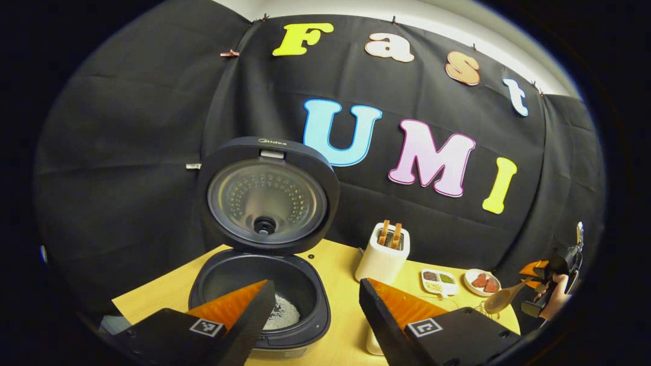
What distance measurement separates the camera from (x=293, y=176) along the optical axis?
0.919ft

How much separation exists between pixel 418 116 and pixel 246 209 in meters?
0.749

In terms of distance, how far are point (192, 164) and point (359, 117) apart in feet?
2.688

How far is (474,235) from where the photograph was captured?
0.671 m

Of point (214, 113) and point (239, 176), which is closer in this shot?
point (239, 176)

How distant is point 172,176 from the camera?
2.256 feet

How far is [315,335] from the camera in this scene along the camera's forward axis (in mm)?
182

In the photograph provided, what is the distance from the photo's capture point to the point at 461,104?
0.630 m

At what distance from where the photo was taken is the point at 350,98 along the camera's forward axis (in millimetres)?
756

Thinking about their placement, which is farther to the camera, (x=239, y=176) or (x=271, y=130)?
(x=271, y=130)

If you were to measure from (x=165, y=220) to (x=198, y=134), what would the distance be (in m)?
0.507

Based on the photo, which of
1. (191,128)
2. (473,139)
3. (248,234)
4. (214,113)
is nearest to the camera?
(248,234)

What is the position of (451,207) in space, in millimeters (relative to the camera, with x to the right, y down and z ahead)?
(544, 110, 696)

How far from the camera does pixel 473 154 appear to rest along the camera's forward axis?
645 millimetres

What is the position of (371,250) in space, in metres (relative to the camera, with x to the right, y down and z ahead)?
(0.128, 0.210, 0.488)

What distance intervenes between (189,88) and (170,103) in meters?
0.132

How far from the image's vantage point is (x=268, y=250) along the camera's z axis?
343 millimetres

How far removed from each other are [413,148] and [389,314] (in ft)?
2.475

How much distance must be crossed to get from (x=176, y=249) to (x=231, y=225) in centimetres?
77.2

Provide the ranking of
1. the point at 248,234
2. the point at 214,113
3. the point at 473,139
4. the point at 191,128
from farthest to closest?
1. the point at 214,113
2. the point at 191,128
3. the point at 473,139
4. the point at 248,234

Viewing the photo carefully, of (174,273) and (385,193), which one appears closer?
(174,273)

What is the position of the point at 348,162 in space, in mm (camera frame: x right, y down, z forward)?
(96, -96, 780)

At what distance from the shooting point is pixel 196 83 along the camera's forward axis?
66.0 cm
